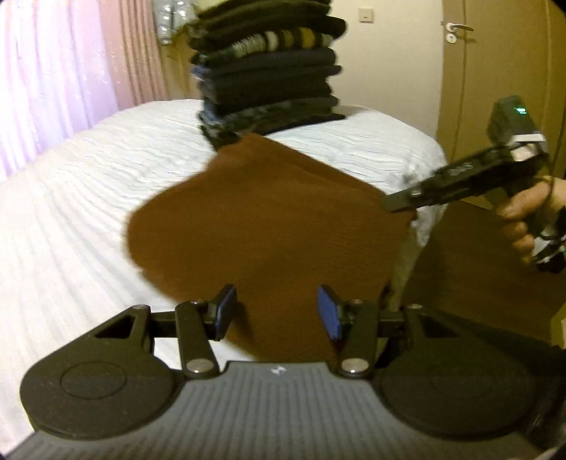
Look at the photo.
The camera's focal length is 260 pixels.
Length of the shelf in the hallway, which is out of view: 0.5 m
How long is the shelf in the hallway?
The shelf in the hallway is 0.5 m long.
In this picture, how far from the camera is the bed near column 88, row 184?
roughly 50.3 cm
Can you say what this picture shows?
A gripper is held over a bed with white bedding while another gripper, held by a hand on the right, pinches the edge of a brown cloth.
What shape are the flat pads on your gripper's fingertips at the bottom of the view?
Round, like discs.
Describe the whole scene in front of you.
A brown piece of fabric is draped over the edge of a bed with white bedding, and a hand on the right holds a black gripper that grips one side of it. A stack of dark folded fabrics sits farther back on the bed. Behind it are a pale wall, a wooden door and a light curtain on the left.
